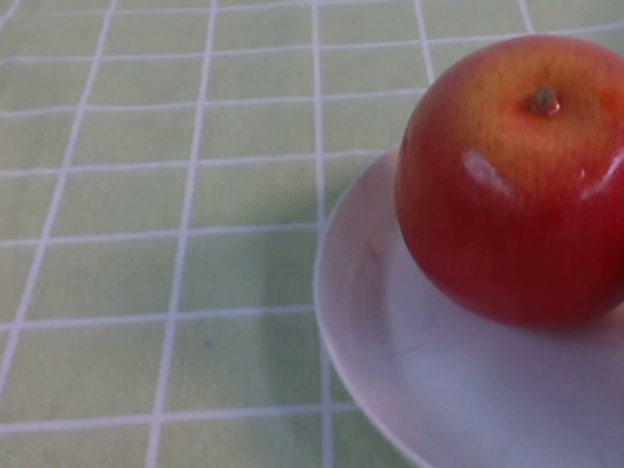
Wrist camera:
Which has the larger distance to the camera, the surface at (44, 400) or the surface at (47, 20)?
The surface at (47, 20)
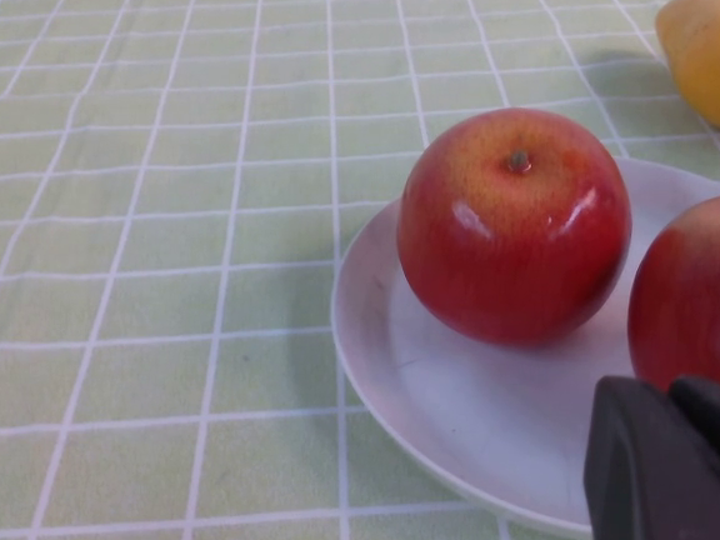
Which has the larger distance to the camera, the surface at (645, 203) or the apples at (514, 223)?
The surface at (645, 203)
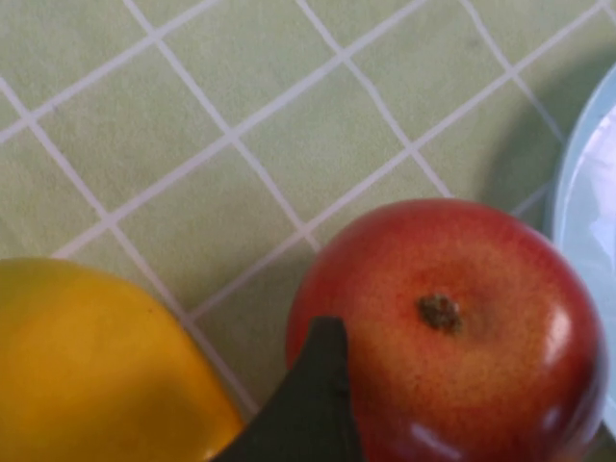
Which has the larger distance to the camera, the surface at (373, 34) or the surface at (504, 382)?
The surface at (373, 34)
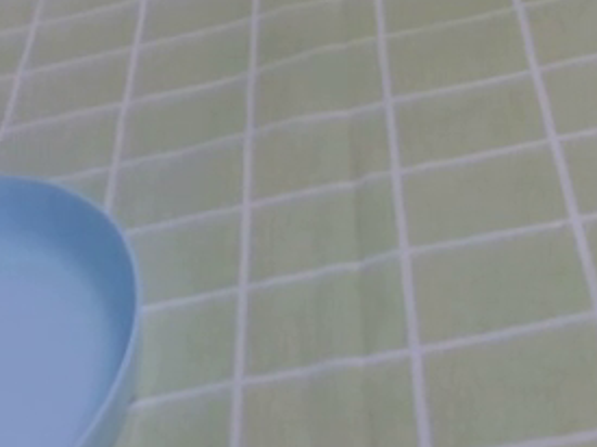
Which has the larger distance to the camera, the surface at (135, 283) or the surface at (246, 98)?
The surface at (246, 98)
